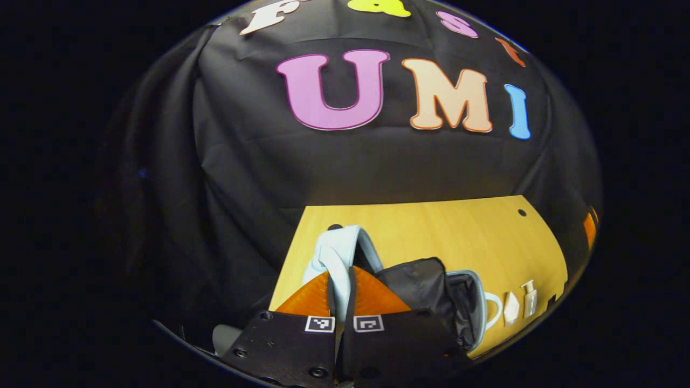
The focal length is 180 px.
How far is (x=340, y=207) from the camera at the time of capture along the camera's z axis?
0.69 m

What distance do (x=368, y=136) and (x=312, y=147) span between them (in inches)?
7.07

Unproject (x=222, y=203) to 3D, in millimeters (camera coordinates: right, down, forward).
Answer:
(-566, 38, 657)

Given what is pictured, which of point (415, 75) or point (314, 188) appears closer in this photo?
point (415, 75)

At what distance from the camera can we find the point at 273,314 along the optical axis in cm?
6.0

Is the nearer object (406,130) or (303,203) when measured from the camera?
(406,130)

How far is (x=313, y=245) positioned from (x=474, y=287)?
500mm

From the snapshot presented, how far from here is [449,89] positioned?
1.145 ft

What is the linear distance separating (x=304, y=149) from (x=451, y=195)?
601 mm

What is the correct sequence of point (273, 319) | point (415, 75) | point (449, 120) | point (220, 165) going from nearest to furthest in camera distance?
point (273, 319) → point (415, 75) → point (449, 120) → point (220, 165)

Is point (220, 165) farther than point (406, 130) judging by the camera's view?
Yes

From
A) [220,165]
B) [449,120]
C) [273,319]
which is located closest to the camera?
[273,319]

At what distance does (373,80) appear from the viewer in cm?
36.6

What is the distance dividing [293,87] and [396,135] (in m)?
0.35

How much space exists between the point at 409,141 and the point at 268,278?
1.09 meters

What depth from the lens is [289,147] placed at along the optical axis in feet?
1.72

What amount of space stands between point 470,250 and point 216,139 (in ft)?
3.20

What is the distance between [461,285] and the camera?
1.004ft

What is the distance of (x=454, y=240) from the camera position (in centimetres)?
45.3

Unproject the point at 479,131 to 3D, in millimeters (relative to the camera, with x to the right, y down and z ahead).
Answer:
(469, -257, 423)

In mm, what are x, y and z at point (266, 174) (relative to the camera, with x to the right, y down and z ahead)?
(-298, -92, 605)

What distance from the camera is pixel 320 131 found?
48.2 cm

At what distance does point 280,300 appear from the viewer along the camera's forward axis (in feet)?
1.19
